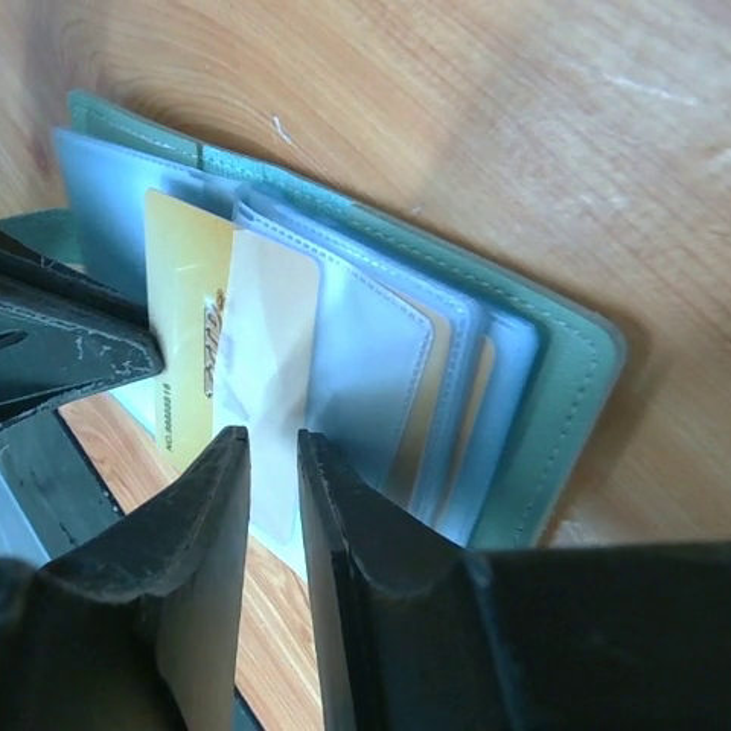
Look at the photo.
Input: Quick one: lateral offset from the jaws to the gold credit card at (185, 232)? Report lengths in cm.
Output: left by 1.7 cm
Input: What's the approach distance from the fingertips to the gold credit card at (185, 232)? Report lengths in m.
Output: 0.038 m
